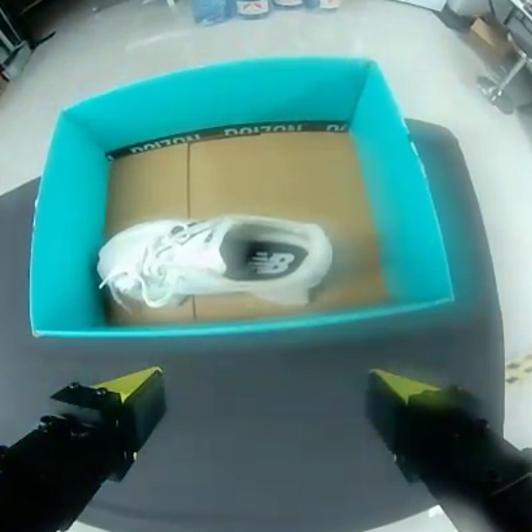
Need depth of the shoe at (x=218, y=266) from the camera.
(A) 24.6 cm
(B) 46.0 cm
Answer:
A
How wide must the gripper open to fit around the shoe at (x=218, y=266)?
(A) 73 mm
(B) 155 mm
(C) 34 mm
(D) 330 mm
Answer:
A
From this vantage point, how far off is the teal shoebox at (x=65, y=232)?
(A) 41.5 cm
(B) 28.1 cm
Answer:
B
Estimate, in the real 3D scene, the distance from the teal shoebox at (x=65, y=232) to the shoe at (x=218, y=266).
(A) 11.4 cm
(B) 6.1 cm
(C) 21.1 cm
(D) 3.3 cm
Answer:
C
